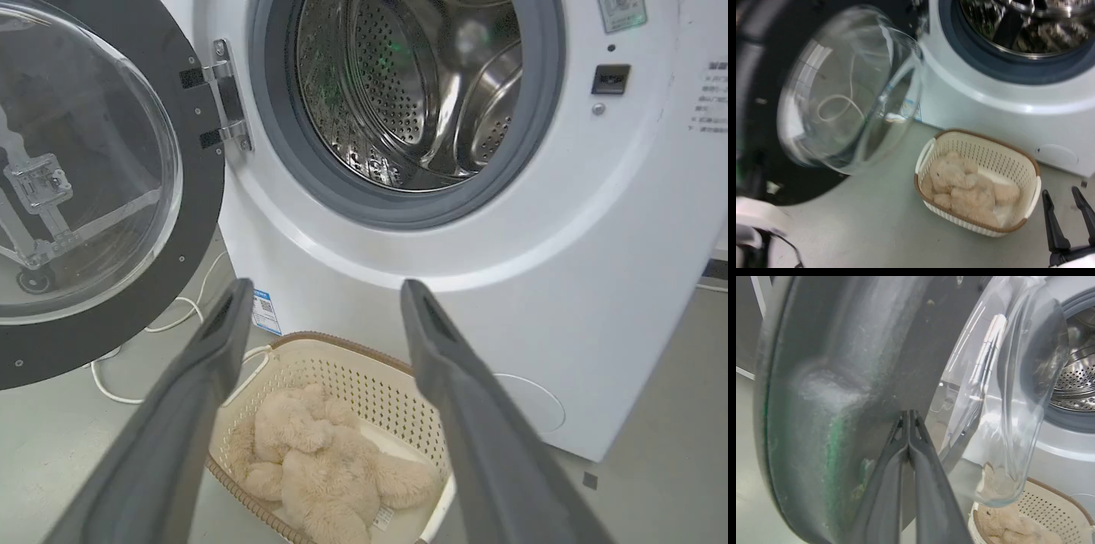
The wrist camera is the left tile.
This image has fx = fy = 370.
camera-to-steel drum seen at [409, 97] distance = 742 millimeters.
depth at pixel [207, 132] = 466 millimeters.
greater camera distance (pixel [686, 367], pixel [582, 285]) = Pixel [686, 367].
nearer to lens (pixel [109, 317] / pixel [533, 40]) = Pixel [533, 40].
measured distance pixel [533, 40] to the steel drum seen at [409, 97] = 468 millimeters.
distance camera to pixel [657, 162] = 299 millimeters.
